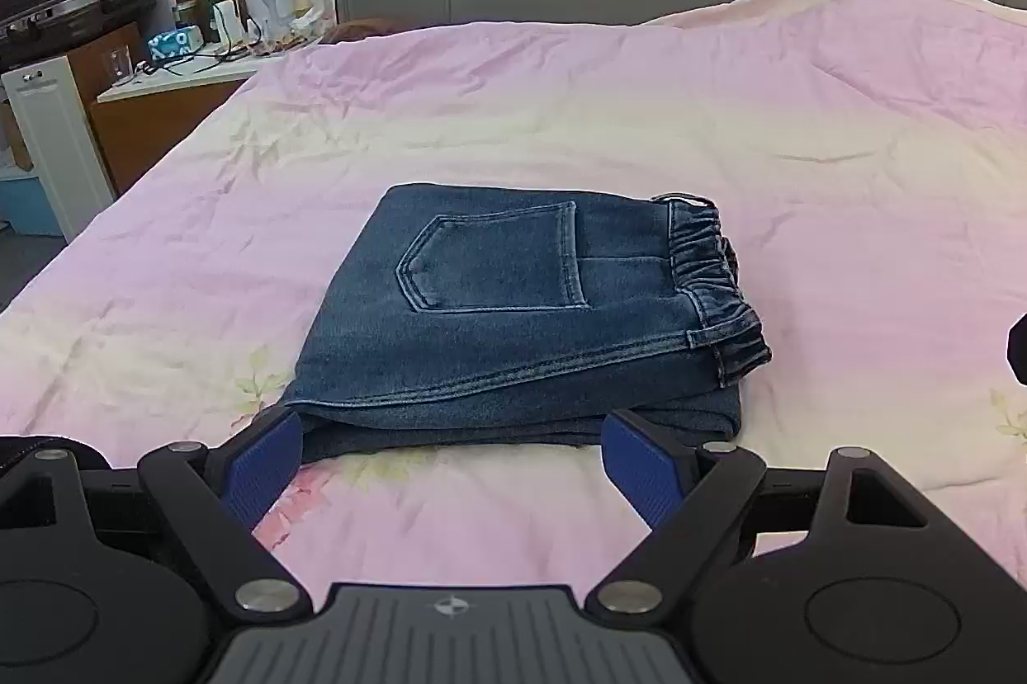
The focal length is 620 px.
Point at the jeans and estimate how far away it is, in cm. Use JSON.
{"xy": [477, 313], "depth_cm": 40.8}
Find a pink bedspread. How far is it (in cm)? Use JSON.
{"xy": [899, 145], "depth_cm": 64.6}
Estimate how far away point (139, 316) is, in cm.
50.5
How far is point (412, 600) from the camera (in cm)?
6.1
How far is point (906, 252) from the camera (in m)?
0.49
